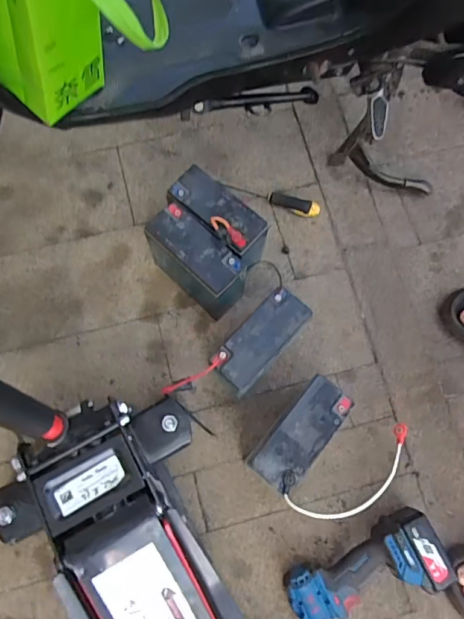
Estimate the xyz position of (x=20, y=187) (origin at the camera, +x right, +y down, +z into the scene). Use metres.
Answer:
(-0.437, -0.252, 0.960)

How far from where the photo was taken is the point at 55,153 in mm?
991

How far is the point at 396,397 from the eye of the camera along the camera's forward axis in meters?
0.891

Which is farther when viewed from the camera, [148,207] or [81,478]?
[148,207]

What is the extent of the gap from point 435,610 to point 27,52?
3.336 feet

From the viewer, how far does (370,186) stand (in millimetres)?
987

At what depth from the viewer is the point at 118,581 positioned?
0.689m

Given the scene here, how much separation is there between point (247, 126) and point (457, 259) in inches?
20.23

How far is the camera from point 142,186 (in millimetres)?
987

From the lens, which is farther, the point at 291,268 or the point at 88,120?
the point at 291,268

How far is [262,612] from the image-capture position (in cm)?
78.6

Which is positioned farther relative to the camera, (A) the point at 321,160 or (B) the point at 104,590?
(A) the point at 321,160

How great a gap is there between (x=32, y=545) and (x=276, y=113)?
0.951 metres

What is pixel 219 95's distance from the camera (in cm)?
78.6

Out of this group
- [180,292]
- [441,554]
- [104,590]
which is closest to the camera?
[104,590]

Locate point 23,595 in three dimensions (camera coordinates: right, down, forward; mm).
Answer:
(-338, 464, 779)

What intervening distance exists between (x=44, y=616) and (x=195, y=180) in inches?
29.77

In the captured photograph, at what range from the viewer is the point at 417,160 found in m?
1.014

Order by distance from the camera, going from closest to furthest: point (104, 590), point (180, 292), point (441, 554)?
point (104, 590)
point (441, 554)
point (180, 292)

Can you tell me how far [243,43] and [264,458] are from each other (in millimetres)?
625

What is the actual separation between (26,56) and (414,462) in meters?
0.870

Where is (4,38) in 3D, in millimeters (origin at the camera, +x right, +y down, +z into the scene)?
(-284, -338, 571)

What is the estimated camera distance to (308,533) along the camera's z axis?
81.9 cm
